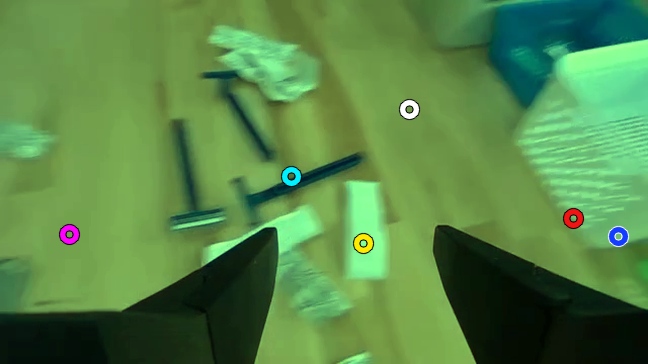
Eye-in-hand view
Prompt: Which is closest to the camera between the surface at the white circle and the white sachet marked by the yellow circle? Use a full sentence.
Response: Looking at the surface at the white circle and the white sachet marked by the yellow circle, the camera sits closer to the white sachet marked by the yellow circle.

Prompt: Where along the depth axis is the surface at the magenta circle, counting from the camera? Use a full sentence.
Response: The surface at the magenta circle is at a depth of 0.247 m.

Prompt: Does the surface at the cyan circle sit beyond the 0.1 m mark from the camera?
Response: yep

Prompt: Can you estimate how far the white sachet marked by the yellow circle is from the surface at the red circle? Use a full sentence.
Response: The surface at the red circle and the white sachet marked by the yellow circle are 0.180 m apart.

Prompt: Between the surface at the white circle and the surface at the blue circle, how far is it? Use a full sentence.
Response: Going straight from the surface at the blue circle to the surface at the white circle covers 0.199 m.

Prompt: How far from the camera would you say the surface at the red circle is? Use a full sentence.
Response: The surface at the red circle has a depth from the camera of 0.272 m.

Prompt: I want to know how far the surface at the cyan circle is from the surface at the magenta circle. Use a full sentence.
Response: The surface at the cyan circle and the surface at the magenta circle are 0.175 m apart.

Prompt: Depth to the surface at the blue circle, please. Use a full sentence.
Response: The camera is separated from the surface at the blue circle by 0.241 m.

